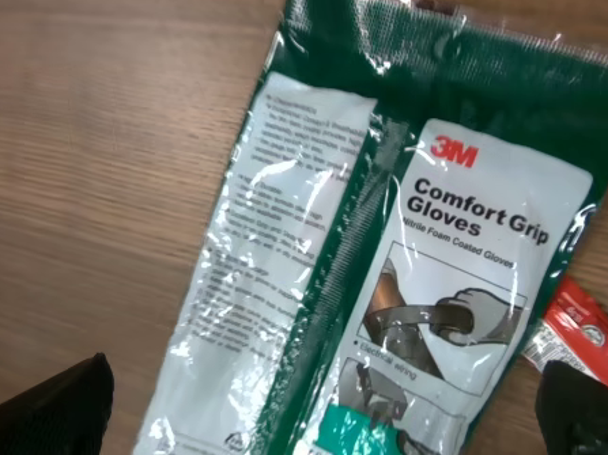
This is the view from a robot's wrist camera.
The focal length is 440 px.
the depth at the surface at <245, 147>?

18.4 centimetres

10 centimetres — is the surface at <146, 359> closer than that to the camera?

no

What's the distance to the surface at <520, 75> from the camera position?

15.5 centimetres

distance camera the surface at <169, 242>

20.8 centimetres

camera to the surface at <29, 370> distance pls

23.4 centimetres

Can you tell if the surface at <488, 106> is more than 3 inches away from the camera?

yes

